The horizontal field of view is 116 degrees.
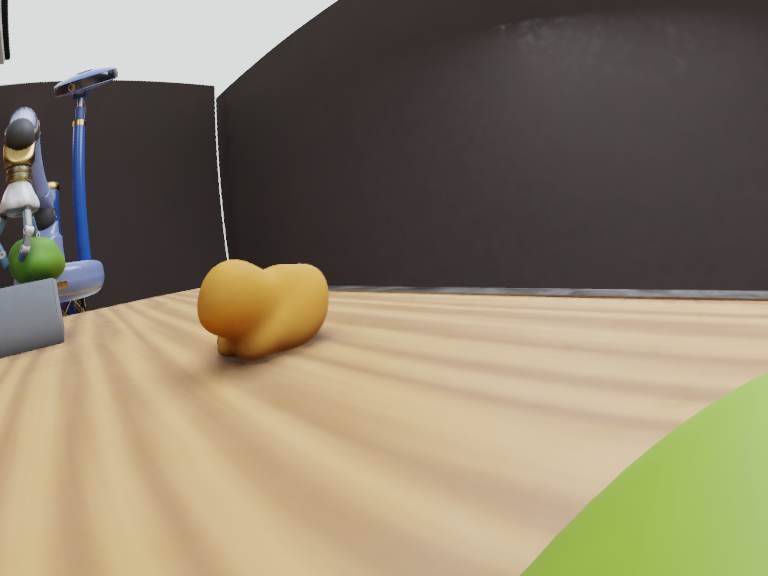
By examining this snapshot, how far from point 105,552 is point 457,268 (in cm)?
257.8

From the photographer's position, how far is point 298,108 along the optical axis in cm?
340.3

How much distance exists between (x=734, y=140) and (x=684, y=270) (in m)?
0.770

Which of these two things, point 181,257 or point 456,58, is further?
point 181,257

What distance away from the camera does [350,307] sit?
1.600ft

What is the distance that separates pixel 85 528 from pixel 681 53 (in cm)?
249.9

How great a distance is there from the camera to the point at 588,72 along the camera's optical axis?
170.9 cm

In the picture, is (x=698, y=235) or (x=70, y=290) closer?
(x=70, y=290)

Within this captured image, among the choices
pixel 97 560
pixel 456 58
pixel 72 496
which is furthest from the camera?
pixel 456 58

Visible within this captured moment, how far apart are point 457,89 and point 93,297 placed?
13.116 feet

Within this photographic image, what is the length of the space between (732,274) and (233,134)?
5139 mm

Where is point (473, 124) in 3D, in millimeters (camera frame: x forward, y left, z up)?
(2279, -585, 1069)

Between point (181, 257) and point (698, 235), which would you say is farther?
point (181, 257)

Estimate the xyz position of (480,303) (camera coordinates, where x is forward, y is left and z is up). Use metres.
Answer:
(0.420, -0.109, -0.018)

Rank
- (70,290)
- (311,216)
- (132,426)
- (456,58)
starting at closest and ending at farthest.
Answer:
(132,426)
(70,290)
(456,58)
(311,216)

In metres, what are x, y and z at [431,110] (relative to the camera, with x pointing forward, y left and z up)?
(2.461, -0.335, 1.251)

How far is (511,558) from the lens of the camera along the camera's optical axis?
3.18 inches

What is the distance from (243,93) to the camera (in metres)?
4.060

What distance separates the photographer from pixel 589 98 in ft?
5.742

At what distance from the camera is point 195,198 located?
162.62 inches

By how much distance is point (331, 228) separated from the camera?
3.366 metres

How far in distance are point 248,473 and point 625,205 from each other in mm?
2195

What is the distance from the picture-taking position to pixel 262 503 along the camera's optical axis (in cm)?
11.6
